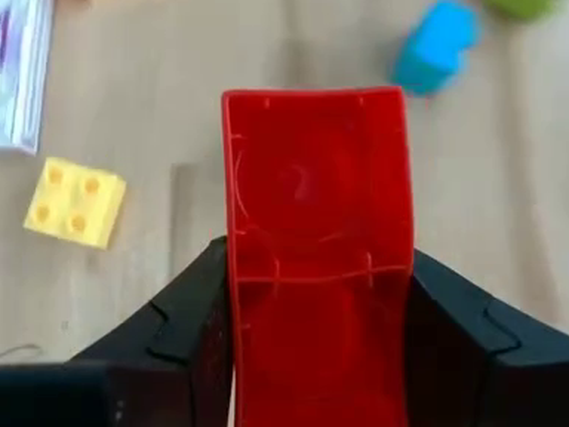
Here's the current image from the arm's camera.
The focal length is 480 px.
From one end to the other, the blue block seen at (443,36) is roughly 44 millimeters.
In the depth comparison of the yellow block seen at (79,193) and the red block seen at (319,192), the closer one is the red block.
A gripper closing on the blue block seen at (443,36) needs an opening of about 25 millimeters.
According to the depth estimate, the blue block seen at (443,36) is 213 millimeters from the camera.
